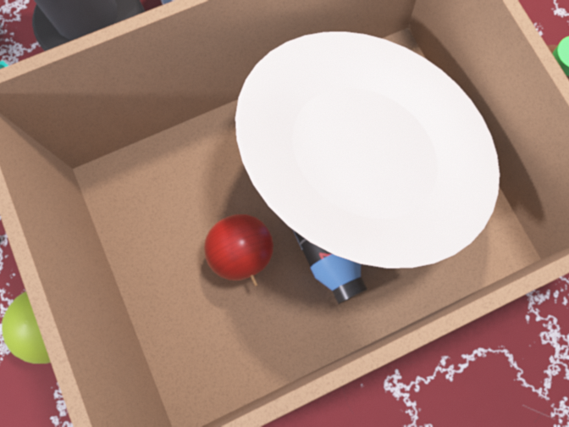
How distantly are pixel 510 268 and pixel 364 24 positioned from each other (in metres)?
0.280

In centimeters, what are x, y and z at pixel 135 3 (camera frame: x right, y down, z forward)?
(-15.2, -21.4, 57.3)

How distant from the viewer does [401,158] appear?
45.9cm

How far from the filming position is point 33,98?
17.24 inches

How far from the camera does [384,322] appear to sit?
51.5 cm

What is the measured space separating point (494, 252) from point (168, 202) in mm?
325

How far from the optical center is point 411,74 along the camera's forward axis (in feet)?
1.613

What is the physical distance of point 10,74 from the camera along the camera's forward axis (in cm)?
40.7

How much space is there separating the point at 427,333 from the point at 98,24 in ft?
1.400

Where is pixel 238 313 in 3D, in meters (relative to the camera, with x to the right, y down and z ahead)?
(-0.043, 0.094, 0.524)

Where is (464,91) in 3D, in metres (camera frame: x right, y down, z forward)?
(0.175, -0.119, 0.526)

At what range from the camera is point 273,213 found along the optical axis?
0.546 m

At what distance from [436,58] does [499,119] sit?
10.8 centimetres

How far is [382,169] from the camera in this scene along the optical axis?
0.450 m

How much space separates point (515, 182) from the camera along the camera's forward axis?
1.661 feet

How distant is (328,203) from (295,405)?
0.152 metres

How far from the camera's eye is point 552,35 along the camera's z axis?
58.3 cm

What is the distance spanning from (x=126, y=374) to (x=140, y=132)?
235mm
